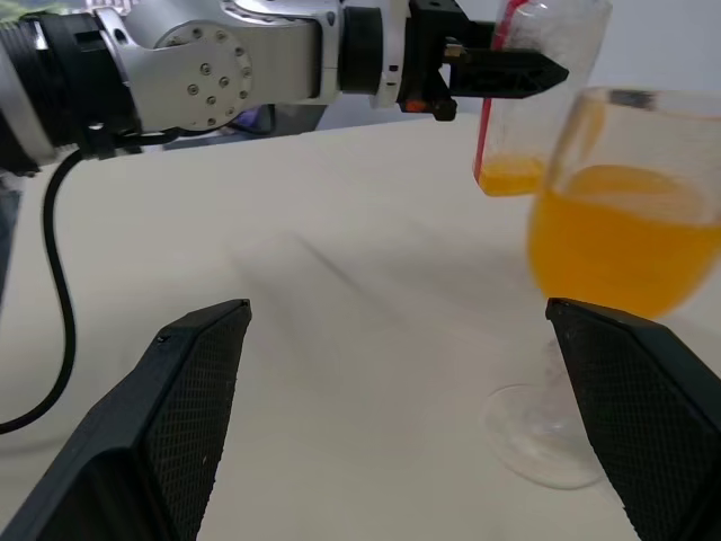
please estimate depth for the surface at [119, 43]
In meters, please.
0.194 m
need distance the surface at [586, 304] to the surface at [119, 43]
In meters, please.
0.211 m
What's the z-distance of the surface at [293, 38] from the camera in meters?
0.223 m
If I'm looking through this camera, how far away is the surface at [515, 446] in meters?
0.228 m
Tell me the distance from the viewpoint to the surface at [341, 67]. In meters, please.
0.241 m
